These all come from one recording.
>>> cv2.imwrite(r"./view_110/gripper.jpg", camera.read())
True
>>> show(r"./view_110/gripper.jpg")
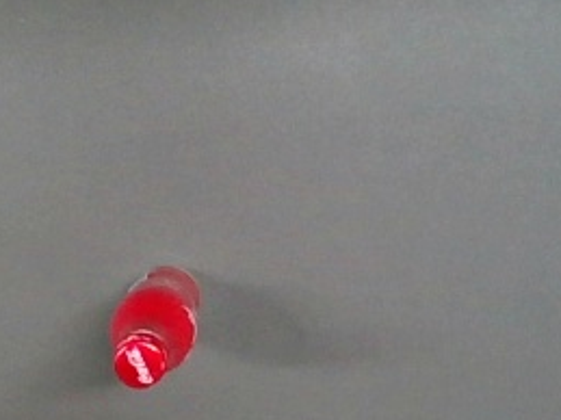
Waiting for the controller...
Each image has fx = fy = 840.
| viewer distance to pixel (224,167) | 59.8 cm |
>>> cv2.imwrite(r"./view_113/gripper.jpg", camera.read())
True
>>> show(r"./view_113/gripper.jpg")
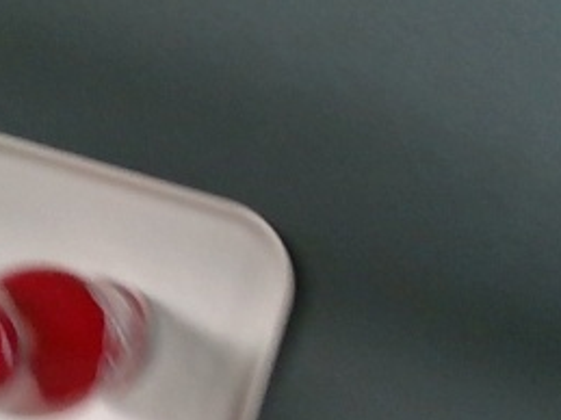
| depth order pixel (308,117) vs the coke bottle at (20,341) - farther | pixel (308,117) |
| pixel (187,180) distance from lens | 38.2 cm |
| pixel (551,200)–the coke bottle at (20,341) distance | 25.7 cm |
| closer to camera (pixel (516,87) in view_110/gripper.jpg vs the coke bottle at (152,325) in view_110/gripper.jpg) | the coke bottle at (152,325) in view_110/gripper.jpg |
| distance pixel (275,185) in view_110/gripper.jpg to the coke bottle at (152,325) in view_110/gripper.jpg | 17.0 cm |
